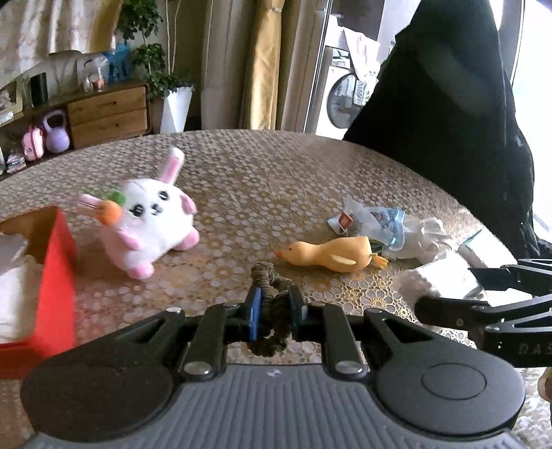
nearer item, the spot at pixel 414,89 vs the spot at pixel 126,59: the spot at pixel 414,89
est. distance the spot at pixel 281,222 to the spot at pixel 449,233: 32 cm
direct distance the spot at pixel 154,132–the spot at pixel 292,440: 188 cm
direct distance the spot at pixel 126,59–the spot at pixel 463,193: 198 cm
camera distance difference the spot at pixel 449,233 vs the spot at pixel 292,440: 36 cm
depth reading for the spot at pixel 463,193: 62 cm
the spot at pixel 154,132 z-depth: 156 cm
